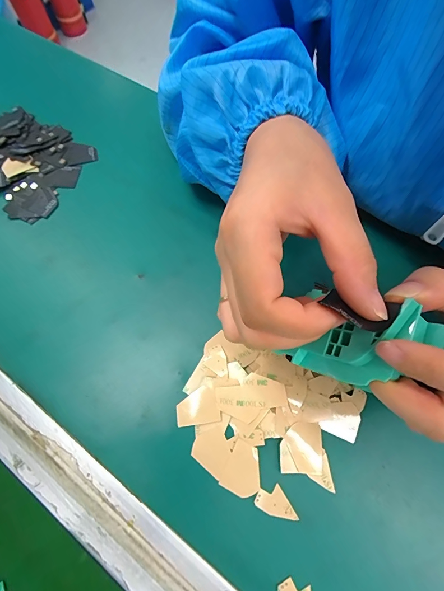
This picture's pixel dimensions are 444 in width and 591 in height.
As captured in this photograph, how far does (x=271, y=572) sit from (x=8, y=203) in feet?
1.15

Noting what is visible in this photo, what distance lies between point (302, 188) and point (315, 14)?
0.14m

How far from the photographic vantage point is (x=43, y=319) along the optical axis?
252 millimetres

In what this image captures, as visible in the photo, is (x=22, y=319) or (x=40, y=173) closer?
(x=22, y=319)

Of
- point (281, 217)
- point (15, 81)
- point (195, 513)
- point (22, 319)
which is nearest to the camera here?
point (281, 217)

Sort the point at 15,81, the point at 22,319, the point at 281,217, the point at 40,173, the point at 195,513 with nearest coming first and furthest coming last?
the point at 281,217 < the point at 195,513 < the point at 22,319 < the point at 40,173 < the point at 15,81

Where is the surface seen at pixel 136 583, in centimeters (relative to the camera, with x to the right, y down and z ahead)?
(-4.9, 16.5, 18.2)

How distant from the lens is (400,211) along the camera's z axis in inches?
8.90

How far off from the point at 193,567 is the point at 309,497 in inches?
3.11

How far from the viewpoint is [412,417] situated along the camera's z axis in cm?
12.9

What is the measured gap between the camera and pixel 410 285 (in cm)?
14.1

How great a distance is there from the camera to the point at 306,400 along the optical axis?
0.21 metres

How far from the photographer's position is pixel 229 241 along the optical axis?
5.26 inches

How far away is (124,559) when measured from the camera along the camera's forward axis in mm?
186

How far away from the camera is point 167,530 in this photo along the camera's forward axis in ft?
0.63

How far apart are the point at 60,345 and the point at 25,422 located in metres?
0.06

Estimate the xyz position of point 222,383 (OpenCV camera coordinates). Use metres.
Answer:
(0.000, 0.061, 0.220)

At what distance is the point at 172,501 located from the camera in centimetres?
19.8

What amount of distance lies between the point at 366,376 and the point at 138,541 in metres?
0.17

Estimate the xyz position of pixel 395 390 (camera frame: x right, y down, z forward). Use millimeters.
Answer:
(74, 40, 134)

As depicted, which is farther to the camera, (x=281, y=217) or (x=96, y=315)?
(x=96, y=315)

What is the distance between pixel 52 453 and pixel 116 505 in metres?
0.06

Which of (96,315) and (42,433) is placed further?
(96,315)
